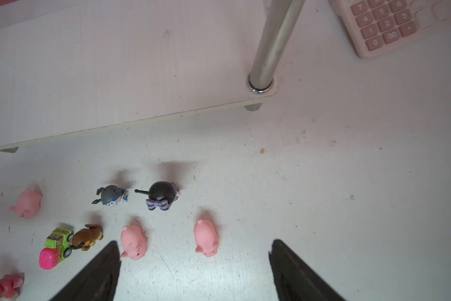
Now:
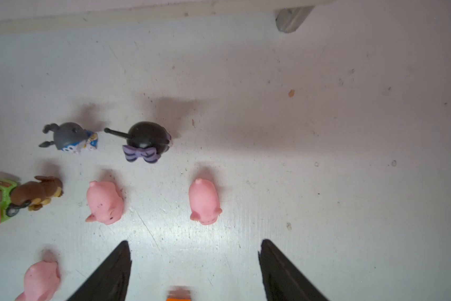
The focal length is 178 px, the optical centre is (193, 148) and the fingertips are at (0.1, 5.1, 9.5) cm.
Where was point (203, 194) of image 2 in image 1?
[203, 231]
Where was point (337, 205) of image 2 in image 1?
[313, 235]
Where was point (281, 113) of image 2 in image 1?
[257, 165]
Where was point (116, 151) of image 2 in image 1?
[141, 202]
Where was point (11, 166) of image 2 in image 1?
[68, 218]
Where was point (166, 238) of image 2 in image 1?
[179, 270]
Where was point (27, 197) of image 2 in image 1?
[81, 240]
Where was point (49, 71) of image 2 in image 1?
[97, 150]
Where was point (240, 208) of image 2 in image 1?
[235, 242]
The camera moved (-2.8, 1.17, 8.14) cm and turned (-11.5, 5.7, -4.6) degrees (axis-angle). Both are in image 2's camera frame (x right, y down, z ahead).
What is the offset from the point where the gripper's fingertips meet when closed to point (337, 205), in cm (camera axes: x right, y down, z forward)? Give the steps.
In image 1: (313, 235)
Lens distortion: small
Without the rotation = (313, 235) rotated by (11.5, -5.7, 4.6) degrees = (276, 198)
Parallax in x = 276 - 337 = -61 px
Pixels from centre = 276 - 193 = 83 px
Depth = (focal length · move right - pixels from centre · move ahead) / parallax = (178 · (-2.8) - 83 · 8.14) / (-61) = (-498.4 - 675.62) / (-61) = -1174.02 / (-61) = 19.2 cm
Right of the camera ≈ 15.5 cm
Down from the camera ≈ 5.7 cm
Offset = (right, down, depth) - fingertips = (15.5, 5.7, 19.2) - (0.1, 5.1, 9.5) = (15.4, 0.6, 9.7) cm
Between the fingers? no
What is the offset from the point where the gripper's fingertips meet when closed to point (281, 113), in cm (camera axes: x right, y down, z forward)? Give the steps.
In image 1: (257, 165)
Lens distortion: small
Without the rotation = (257, 165) rotated by (11.5, -5.7, 4.6) degrees = (237, 133)
Parallax in x = 237 - 281 = -44 px
Pixels from centre = 237 - 193 = 44 px
Depth = (focal length · move right - pixels from centre · move ahead) / parallax = (178 · (-2.8) - 44 · 8.14) / (-44) = (-498.4 - 358.16) / (-44) = -856.56 / (-44) = 19.5 cm
Right of the camera ≈ 9.6 cm
Down from the camera ≈ -3.6 cm
Offset = (right, down, depth) - fingertips = (9.6, -3.6, 19.5) - (0.1, 5.1, 9.5) = (9.5, -8.7, 10.0) cm
Between the fingers? no
